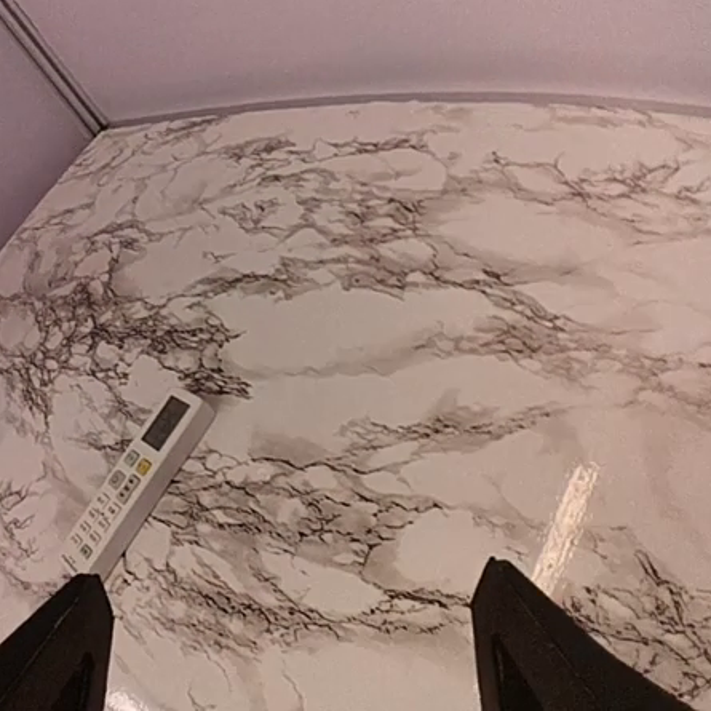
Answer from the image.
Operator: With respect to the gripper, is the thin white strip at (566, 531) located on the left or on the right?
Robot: right
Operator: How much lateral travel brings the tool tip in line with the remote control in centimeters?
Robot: left 9.6
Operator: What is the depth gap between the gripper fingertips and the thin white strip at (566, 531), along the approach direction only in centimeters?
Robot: 9.9
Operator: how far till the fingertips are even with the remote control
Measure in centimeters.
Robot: 19.7
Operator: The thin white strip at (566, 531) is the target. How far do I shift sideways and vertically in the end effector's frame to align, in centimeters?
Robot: right 13.6 / down 10.4
